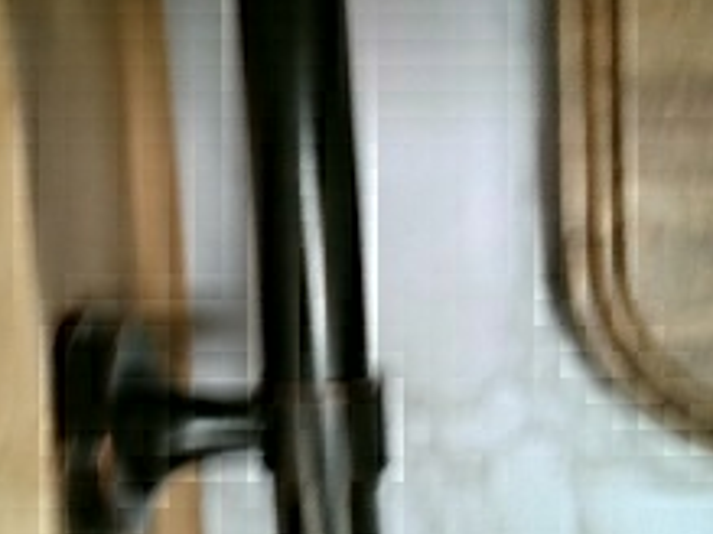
Prompt: Is the distance from the camera to pixel column 37, row 70 greater than the distance to pixel column 441, row 418?
Response: No.

Prompt: Roughly how far is pixel column 395, row 529 from pixel column 73, row 232 in the actual scene, in centimeters? Just the number.
Response: 14.1

Prompt: the depth at pixel column 395, row 529, in centimeters? Just the number.
Response: 28.7

Prompt: For this image, determine the depth of pixel column 643, row 288. I need it in centimeters. Just the number.
Response: 26.0

Prompt: Which one is closer to the lens, pixel column 73, row 232 or pixel column 603, row 480, in this image?
Response: pixel column 73, row 232

